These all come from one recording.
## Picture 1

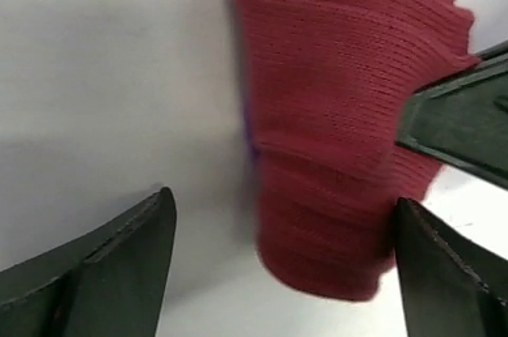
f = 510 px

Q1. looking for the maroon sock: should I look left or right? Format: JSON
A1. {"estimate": "right"}

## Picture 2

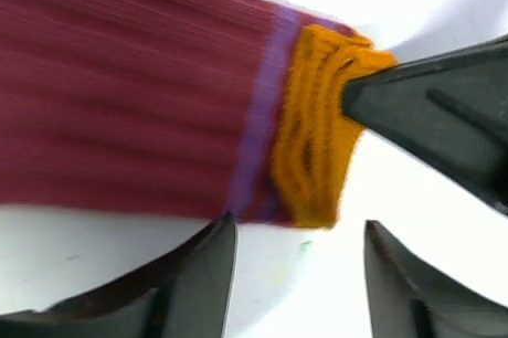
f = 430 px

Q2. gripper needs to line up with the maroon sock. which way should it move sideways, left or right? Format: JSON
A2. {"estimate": "left"}

